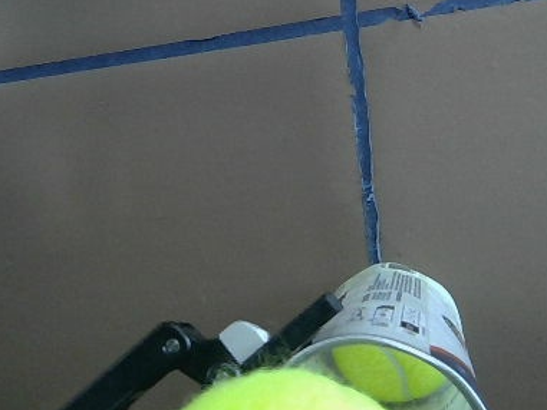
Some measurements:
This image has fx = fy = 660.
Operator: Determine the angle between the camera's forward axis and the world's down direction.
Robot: 12°
